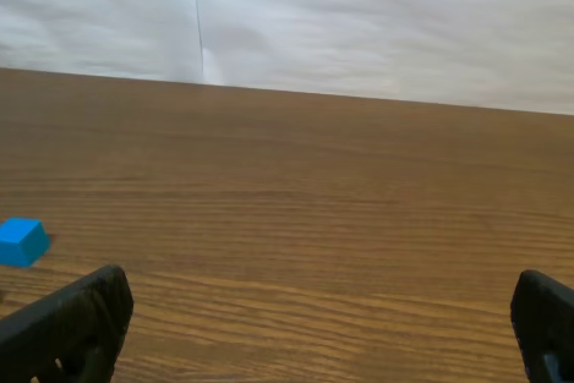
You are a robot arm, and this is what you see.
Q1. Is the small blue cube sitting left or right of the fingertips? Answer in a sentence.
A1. From the hand's current position, the small blue cube is to the left.

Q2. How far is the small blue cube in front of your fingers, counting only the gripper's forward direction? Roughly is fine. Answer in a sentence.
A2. In the gripper's forward direction, the gap from the tips to the small blue cube measures 16 centimetres.

